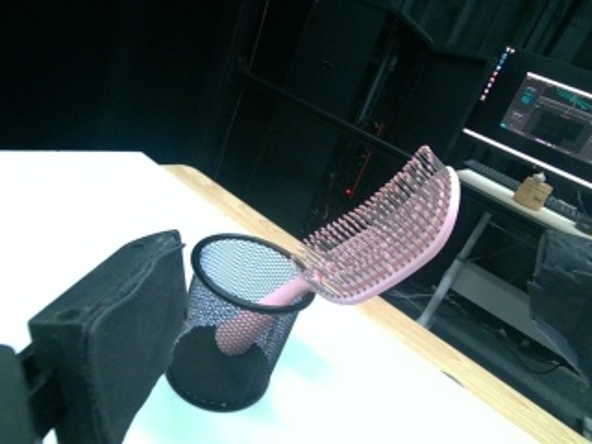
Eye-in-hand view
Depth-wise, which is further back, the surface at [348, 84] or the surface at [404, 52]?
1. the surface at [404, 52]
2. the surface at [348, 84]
1. the surface at [404, 52]
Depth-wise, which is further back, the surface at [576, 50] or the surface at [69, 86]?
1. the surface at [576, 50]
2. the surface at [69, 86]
1. the surface at [576, 50]
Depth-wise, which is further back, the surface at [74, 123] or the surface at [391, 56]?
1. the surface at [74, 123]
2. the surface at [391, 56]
2. the surface at [391, 56]
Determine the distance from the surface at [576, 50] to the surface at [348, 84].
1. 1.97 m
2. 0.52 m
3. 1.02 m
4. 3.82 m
3. 1.02 m
